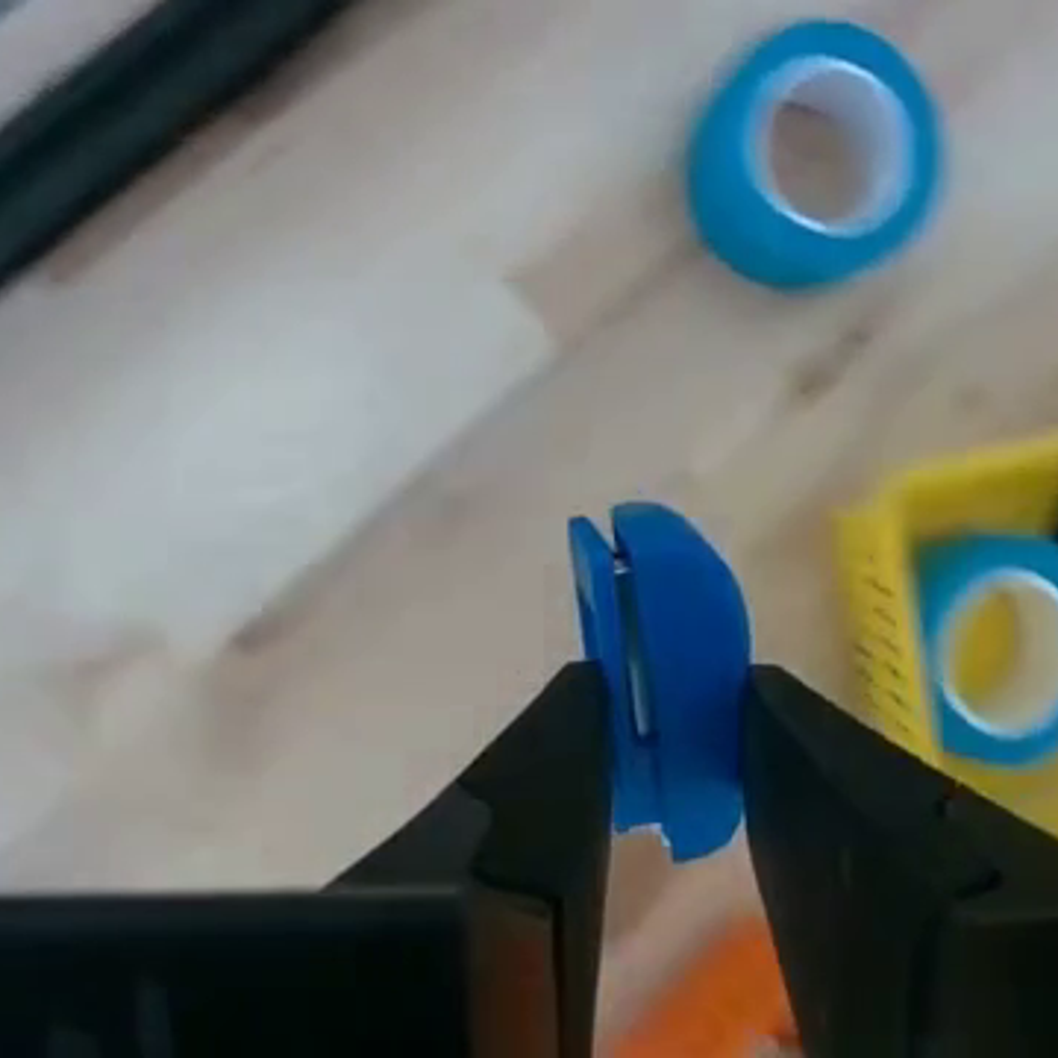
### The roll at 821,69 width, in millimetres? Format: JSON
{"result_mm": 64}

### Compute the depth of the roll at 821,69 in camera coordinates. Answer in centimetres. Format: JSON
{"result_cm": 22.8}

